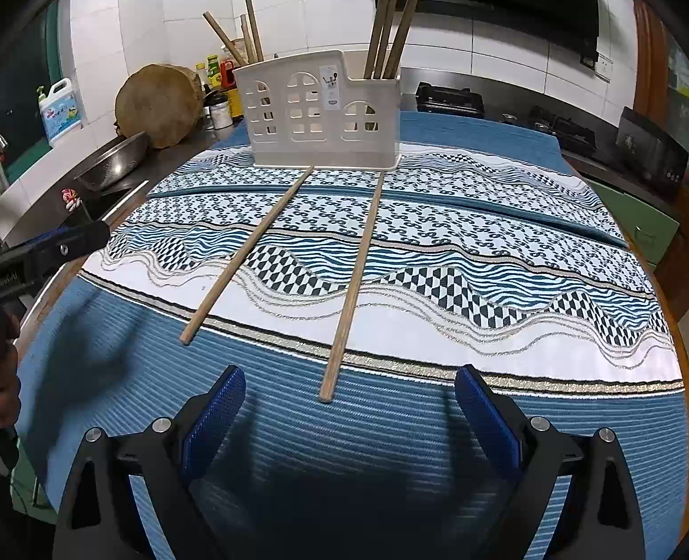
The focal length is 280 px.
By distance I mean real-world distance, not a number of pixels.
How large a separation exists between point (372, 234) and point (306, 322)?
0.09 meters

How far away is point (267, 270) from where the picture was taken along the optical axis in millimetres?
199

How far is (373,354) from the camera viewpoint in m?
0.15

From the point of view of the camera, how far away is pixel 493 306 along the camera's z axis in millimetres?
159

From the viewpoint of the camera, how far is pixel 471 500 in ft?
0.28

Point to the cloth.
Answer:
[574, 416]

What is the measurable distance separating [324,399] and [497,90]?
1194 millimetres

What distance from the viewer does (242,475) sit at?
0.338 feet

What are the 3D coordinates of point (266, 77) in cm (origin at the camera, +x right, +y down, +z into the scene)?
(-8.8, -22.7, 23.8)

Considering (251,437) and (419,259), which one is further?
(419,259)

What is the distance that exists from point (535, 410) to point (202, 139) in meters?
0.87

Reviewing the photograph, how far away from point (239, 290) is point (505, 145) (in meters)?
0.45

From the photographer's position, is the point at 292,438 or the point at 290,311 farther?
the point at 290,311

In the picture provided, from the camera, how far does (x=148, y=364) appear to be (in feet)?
0.49

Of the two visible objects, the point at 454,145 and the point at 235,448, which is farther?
the point at 454,145

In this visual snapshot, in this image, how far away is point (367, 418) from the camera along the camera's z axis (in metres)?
0.12

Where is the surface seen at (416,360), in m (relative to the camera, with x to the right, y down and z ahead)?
(0.039, 0.044, 0.141)

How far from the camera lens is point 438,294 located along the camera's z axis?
170 millimetres
